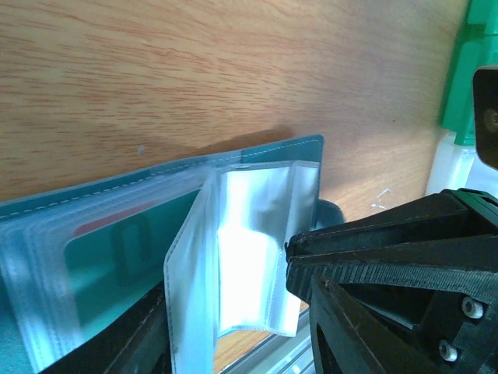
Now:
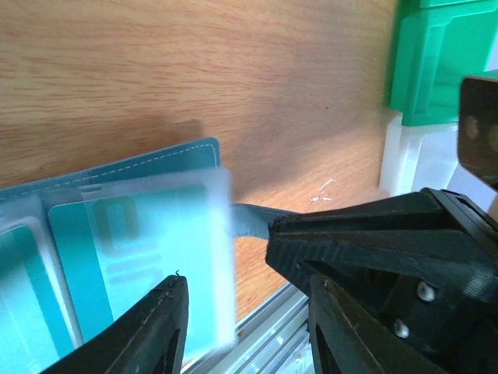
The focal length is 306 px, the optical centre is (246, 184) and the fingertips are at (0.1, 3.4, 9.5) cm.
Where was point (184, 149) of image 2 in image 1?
[301, 141]
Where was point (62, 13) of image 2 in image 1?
[244, 27]
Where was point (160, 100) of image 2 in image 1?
[287, 100]
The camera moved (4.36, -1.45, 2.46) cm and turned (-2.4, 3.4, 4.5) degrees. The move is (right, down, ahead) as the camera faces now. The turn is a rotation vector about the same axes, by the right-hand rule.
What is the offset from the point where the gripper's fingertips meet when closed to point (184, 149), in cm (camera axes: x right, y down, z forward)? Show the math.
Same point in image 1: (301, 141)
Lens distortion: small
Without the rotation = (301, 141) rotated by (2.4, -3.4, -4.5) degrees = (279, 125)
Shift in x = 279 − 184 = 95 px
Pixels from centre = 279 − 246 = 33 px
Depth = (focal length × move right − pixels from centre × move ahead) ÷ shift = (306 × 4.36 − 33 × 2.46) ÷ 95 = (1334.16 − 81.18) ÷ 95 = 1252.98 ÷ 95 = 13.2 cm
Right of the camera = (x − centre x) × depth ÷ focal length = (184 − 246) × 13.2 ÷ 306 = -2.7 cm
Down from the camera = (y − centre y) × depth ÷ focal length = (149 − 184) × 13.2 ÷ 306 = -1.5 cm
Offset = (right, down, depth) − fingertips = (-2.7, -1.5, 13.2) − (0.1, 3.4, 9.5) = (-2.8, -4.9, 3.7) cm
Between the fingers? no
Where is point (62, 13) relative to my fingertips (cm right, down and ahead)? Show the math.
Same point in image 1: (244, 27)
Lens distortion: small
Without the rotation = (244, 27) rotated by (2.4, -3.4, -4.5) degrees = (212, 11)
Shift in x = 212 − 62 = 150 px
Pixels from centre = 212 − 246 = -34 px
Depth = (focal length × move right − pixels from centre × move ahead) ÷ shift = (306 × 4.36 − (-34) × 2.46) ÷ 150 = (1334.16 − (-83.64)) ÷ 150 = 1417.8 ÷ 150 = 9.5 cm
Right of the camera = (x − centre x) × depth ÷ focal length = (62 − 246) × 9.5 ÷ 306 = -5.7 cm
Down from the camera = (y − centre y) × depth ÷ focal length = (13 − 184) × 9.5 ÷ 306 = -5.3 cm
Offset = (right, down, depth) − fingertips = (-5.7, -5.3, 9.5) − (0.1, 3.4, 9.5) = (-5.8, -8.7, 0.0) cm
Between the fingers? no
